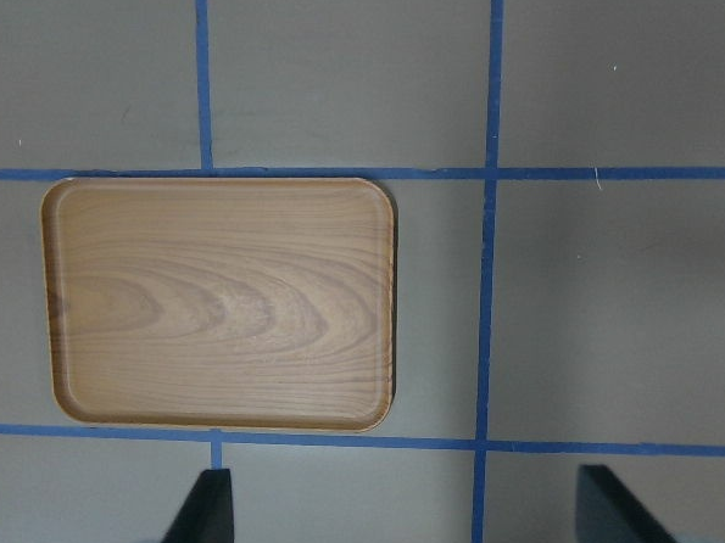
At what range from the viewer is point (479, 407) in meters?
0.501

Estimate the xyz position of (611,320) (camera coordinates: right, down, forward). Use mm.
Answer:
(213, 42, 484)

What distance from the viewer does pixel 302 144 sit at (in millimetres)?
479

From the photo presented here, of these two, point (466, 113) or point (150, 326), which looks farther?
point (150, 326)

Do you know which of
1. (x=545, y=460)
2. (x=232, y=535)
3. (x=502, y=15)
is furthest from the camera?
(x=545, y=460)

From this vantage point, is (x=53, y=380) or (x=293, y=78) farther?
(x=53, y=380)

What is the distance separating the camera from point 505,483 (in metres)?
0.509

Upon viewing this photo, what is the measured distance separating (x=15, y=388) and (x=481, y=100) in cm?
49.7

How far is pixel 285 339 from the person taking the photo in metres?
0.501

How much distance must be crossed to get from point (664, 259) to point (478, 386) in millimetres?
190

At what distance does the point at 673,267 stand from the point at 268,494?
1.349ft

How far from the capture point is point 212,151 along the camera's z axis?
0.485 m

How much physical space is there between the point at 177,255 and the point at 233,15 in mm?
208

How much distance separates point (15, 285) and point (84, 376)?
104 millimetres

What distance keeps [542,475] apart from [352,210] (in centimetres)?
29.2

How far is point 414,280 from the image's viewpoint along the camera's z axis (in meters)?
0.489

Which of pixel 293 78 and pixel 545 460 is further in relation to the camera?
pixel 545 460

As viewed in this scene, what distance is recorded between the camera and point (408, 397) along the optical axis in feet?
1.651

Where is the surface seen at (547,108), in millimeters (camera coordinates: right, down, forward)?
(152, -133, 464)

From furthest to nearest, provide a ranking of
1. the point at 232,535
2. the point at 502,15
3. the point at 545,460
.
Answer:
the point at 545,460 → the point at 502,15 → the point at 232,535

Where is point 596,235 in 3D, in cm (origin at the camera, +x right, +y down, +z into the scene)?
(19.7, -3.0, 47.5)

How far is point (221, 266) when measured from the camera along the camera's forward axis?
19.53 inches

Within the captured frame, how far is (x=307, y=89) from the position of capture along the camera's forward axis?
473 mm
